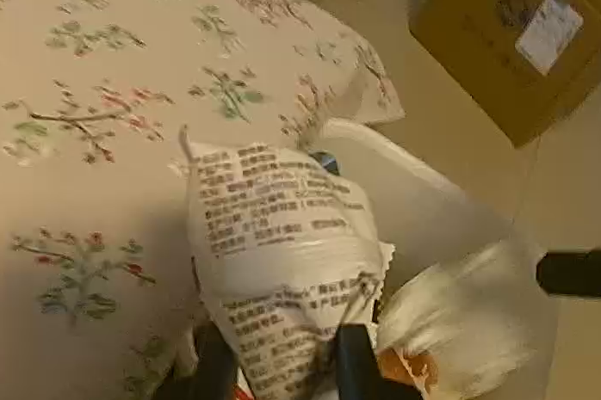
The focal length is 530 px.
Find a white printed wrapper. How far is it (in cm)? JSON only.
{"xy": [291, 259], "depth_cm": 12.9}
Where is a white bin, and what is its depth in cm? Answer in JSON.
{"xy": [430, 220], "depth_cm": 39.5}
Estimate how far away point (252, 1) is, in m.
0.337
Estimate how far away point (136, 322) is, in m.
0.191
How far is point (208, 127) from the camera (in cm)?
25.8
